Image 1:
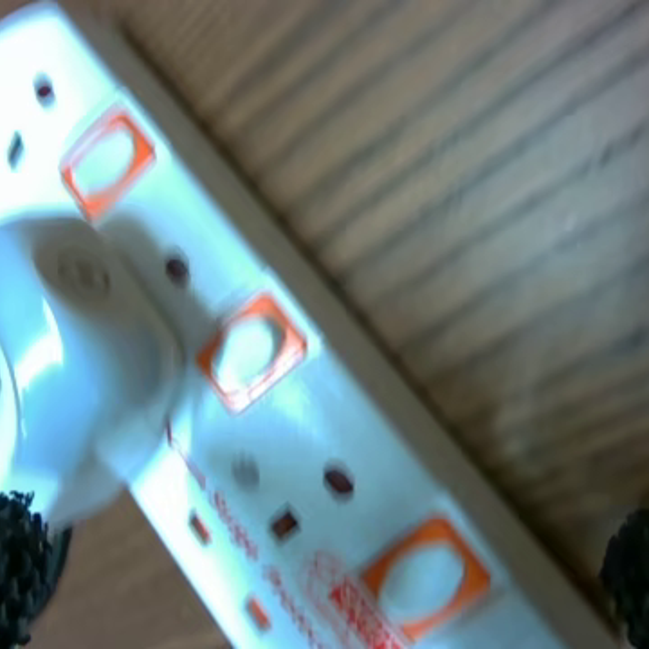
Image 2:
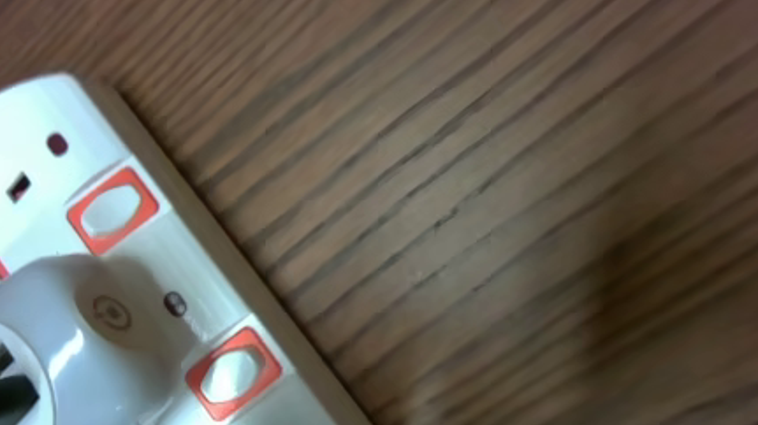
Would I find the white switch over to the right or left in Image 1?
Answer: right
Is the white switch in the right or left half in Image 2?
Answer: left
